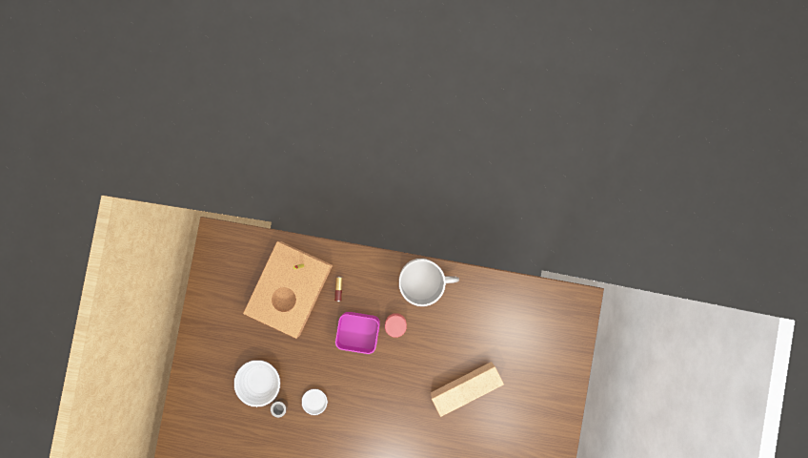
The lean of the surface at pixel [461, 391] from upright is 89 deg.
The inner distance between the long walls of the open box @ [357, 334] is 6.9 centimeters.
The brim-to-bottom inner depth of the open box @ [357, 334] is 3.4 centimeters.
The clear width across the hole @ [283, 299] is 5.1 centimeters.
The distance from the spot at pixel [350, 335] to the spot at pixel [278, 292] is 17.7 centimeters.
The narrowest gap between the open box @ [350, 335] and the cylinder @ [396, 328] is 1.2 centimeters.
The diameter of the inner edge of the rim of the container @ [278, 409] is 2.3 centimeters.
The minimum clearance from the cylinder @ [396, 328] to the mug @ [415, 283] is 4.0 centimeters.
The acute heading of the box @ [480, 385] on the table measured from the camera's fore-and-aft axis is 58 deg.
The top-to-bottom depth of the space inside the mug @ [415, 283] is 7.4 centimeters.
